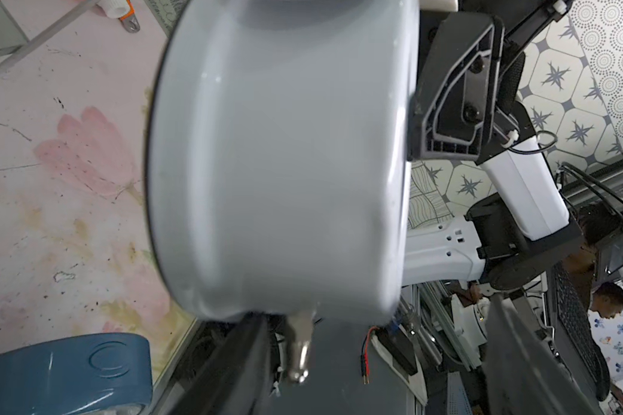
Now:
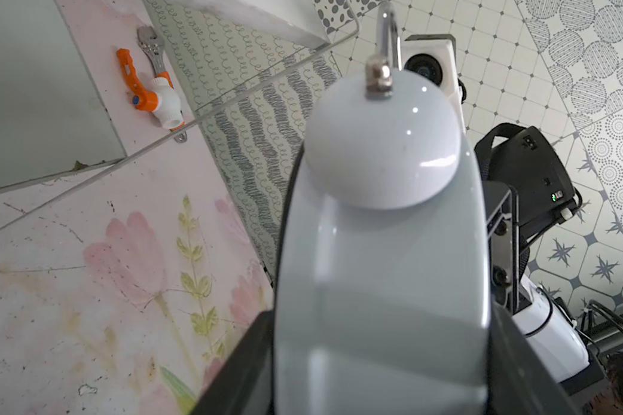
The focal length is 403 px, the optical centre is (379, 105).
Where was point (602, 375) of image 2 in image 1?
[576, 226]
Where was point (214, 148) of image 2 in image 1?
hidden
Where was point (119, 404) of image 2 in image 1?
[101, 286]
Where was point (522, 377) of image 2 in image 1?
on the gripper
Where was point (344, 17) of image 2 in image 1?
out of view
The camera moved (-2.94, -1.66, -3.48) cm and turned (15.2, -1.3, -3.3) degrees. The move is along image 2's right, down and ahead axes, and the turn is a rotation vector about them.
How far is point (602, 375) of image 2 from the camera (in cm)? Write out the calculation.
Same point in image 1: (576, 226)
Lens distortion: small, but non-square pixels can throw off triangulation
Depth by eye ≈ 45.1 cm
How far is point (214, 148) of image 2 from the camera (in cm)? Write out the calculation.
Same point in image 1: hidden, so can't triangulate
Depth by eye ≈ 80.3 cm
